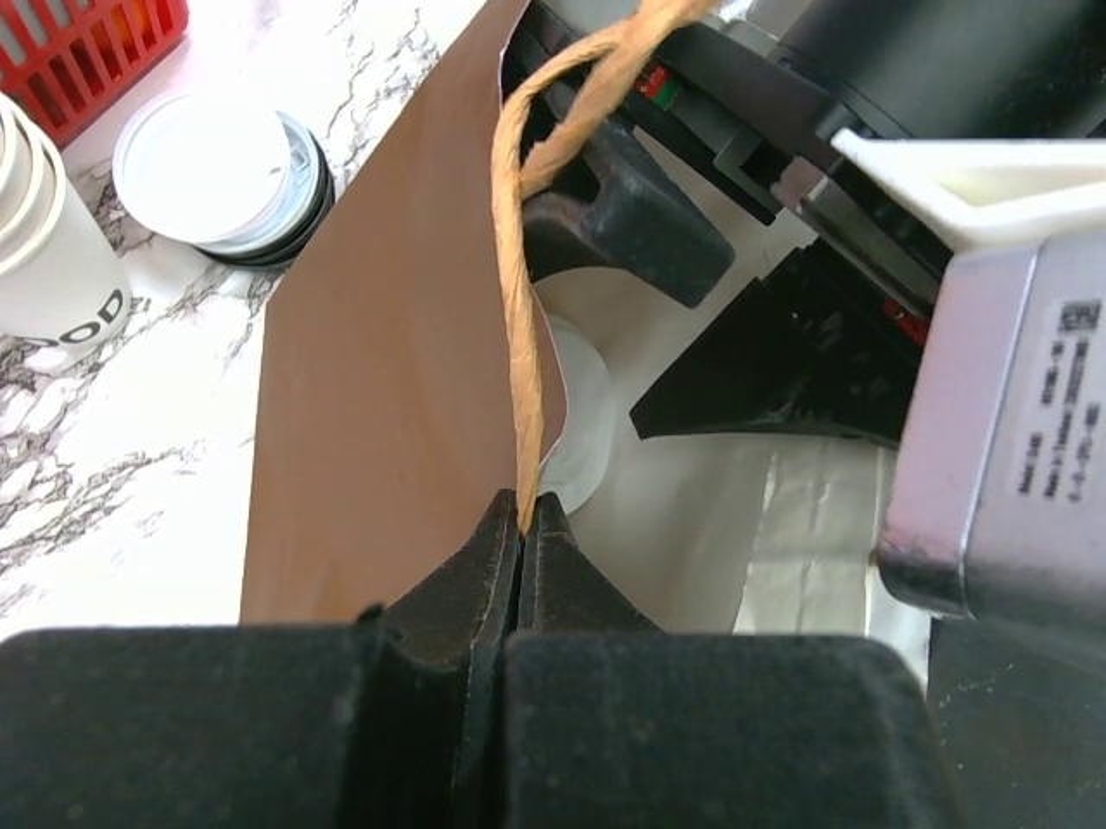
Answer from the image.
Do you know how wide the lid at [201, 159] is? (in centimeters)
Roughly 9.1 centimeters.
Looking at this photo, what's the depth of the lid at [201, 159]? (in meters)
Roughly 0.366 meters.
